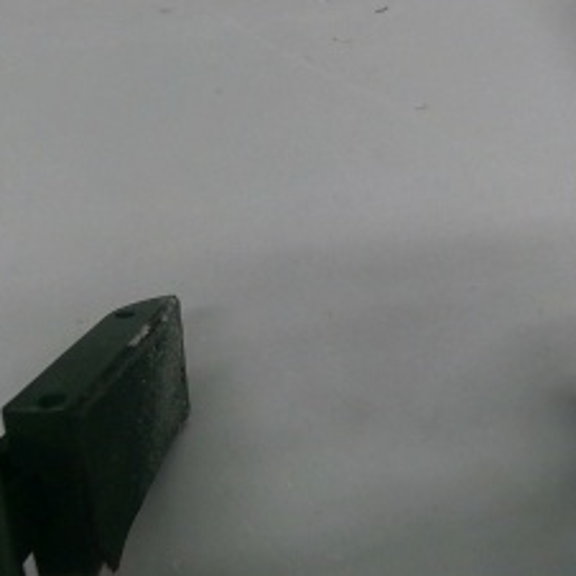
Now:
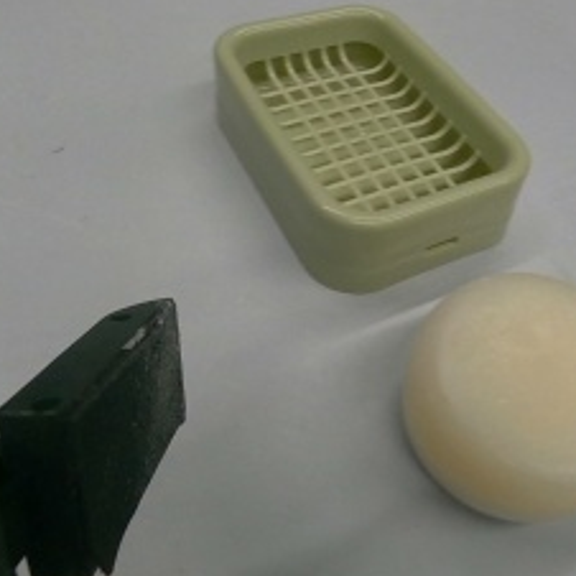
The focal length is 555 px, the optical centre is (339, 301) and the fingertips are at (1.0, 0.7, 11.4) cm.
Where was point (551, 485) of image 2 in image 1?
out of view
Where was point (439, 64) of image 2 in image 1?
out of view
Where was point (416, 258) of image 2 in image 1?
out of view
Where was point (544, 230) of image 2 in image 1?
out of view
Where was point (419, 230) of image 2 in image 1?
out of view
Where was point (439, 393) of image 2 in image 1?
out of view
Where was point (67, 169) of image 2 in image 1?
[394, 36]
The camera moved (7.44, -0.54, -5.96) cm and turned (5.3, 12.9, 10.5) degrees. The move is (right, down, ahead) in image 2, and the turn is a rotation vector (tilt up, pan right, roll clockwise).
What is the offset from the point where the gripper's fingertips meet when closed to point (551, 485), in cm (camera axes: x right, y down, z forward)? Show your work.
Same point in image 1: out of view, so can't triangulate
Estimated depth ≈ 13.2 cm
Right of the camera = (x − centre x) × depth ÷ focal length = (551 − 339) × 13.2 ÷ 555 = 5.0 cm
Down from the camera = (y − centre y) × depth ÷ focal length = (485 − 301) × 13.2 ÷ 555 = 4.4 cm
From the fingertips = (right, down, depth) − fingertips = (5.0, 4.4, 13.2) − (1.0, 0.7, 11.4) = (4.0, 3.7, 1.8) cm
Between the fingers? no
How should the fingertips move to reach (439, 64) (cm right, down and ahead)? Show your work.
Same point in image 1: out of view, so can't triangulate
Estimated depth ≈ 22.1 cm
Right of the camera = (x − centre x) × depth ÷ focal length = (439 − 339) × 22.1 ÷ 555 = 4.0 cm
Down from the camera = (y − centre y) × depth ÷ focal length = (64 − 301) × 22.1 ÷ 555 = -9.4 cm
From the fingertips = (right, down, depth) − fingertips = (4.0, -9.4, 22.1) − (1.0, 0.7, 11.4) = (3.0, -10.1, 10.7) cm
Between the fingers? no
